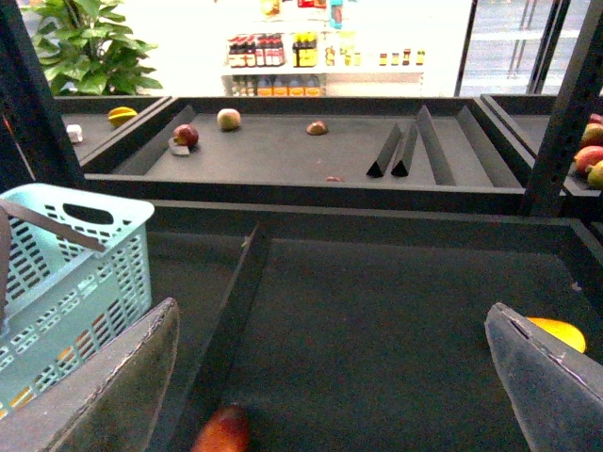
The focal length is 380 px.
Ranking the spot at pixel (301, 131) and the spot at pixel (80, 315) by depth, the farther comes out as the spot at pixel (301, 131).
The spot at pixel (407, 257) is at a depth of 30.4 in.
Comparing the spot at pixel (239, 372) with the spot at pixel (219, 432), the nearer to the camera is the spot at pixel (219, 432).
The distance from the camera to the spot at pixel (578, 345) is 20.6 in.
Seen from the camera, the spot at pixel (46, 285) lies at a depth of 15.8 in.
